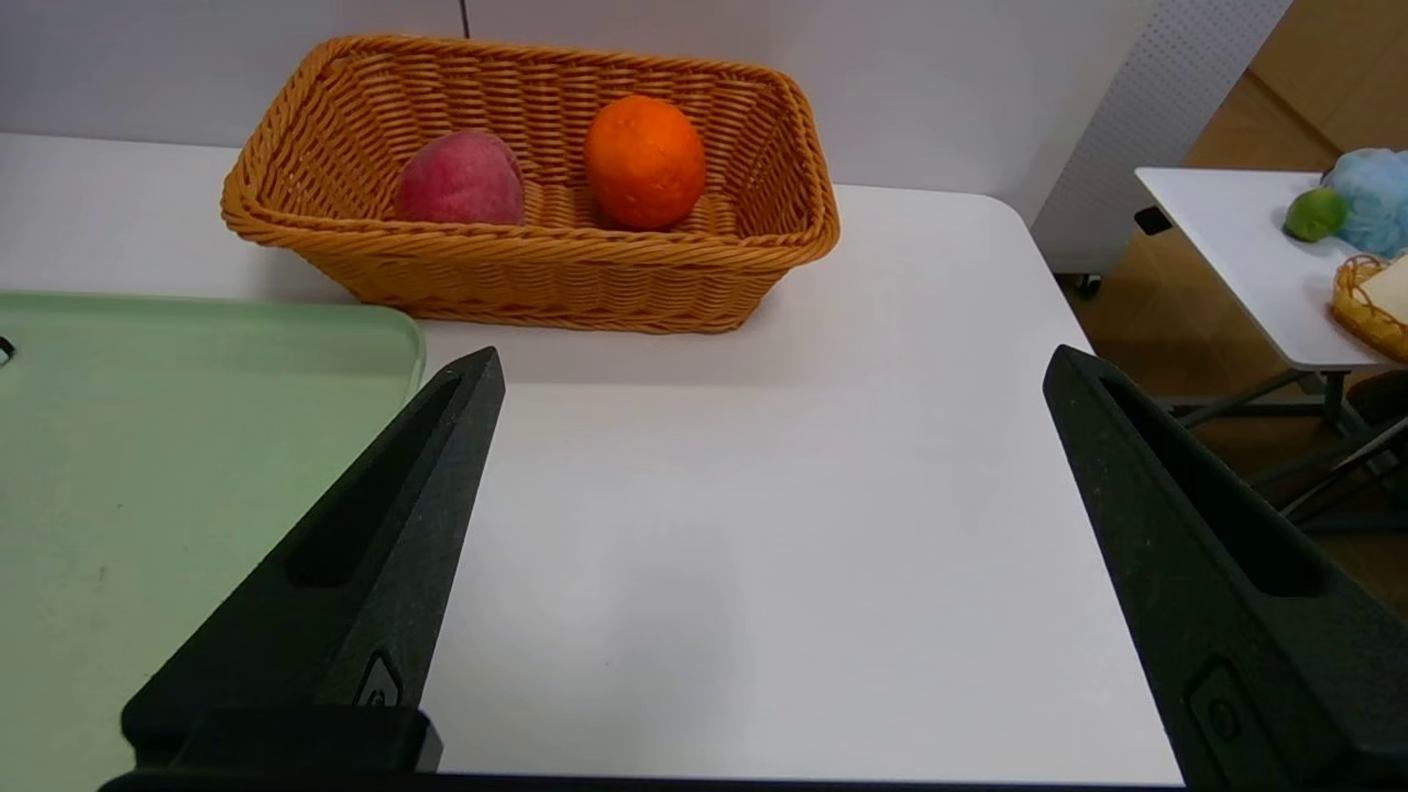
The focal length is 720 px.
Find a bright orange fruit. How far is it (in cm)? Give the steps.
Position in the image: (642, 139)
Edges: (586, 170), (702, 153)
Span in pixels = √((702 - 586)² + (170 - 153)²) = 117 px
True span ≈ 6.8 cm
Depth = focal length · true span / span in pixels = 720 · 6.8 / 117 = 41.8 cm
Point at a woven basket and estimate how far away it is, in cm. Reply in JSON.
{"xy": [383, 91], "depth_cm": 44.3}
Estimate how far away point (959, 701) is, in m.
0.297
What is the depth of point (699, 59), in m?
0.454
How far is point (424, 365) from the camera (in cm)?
38.0
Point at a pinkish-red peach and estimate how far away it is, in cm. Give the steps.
Position in the image: (462, 183)
Edges: (400, 175), (520, 178)
Span in pixels = √((520 - 400)² + (178 - 175)²) = 120 px
True span ≈ 6.0 cm
Depth = focal length · true span / span in pixels = 720 · 6.0 / 120 = 36.0 cm
